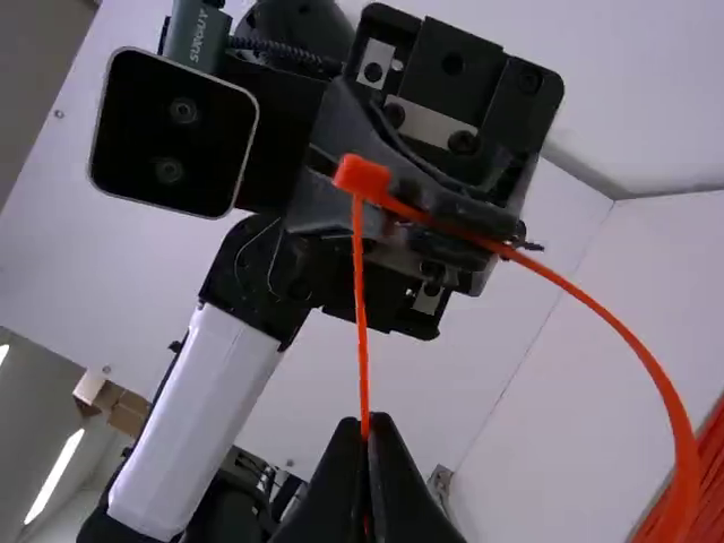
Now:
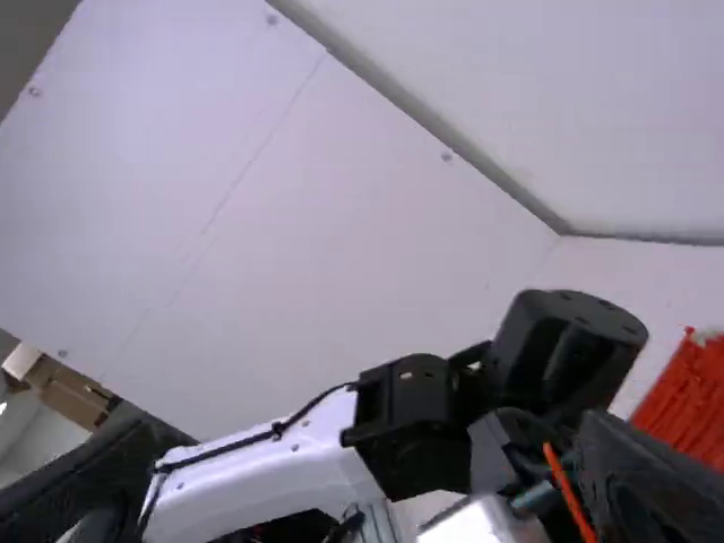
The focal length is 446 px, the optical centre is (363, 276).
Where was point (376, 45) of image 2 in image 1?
hidden
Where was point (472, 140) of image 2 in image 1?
hidden
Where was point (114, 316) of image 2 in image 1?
[151, 329]
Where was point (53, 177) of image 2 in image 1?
[82, 196]
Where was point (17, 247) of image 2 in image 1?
[55, 268]
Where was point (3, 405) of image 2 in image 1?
[81, 431]
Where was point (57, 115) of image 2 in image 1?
[80, 135]
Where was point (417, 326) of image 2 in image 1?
[463, 314]
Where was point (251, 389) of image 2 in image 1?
[293, 394]
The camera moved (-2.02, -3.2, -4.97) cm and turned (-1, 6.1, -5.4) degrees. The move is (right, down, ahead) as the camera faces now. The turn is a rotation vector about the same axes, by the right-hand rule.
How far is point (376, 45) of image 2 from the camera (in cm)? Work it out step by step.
Match in image 1: hidden, so can't triangulate
Estimated depth ≈ 78.2 cm
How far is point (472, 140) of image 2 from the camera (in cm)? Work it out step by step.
Match in image 1: hidden, so can't triangulate
Estimated depth ≈ 87.5 cm
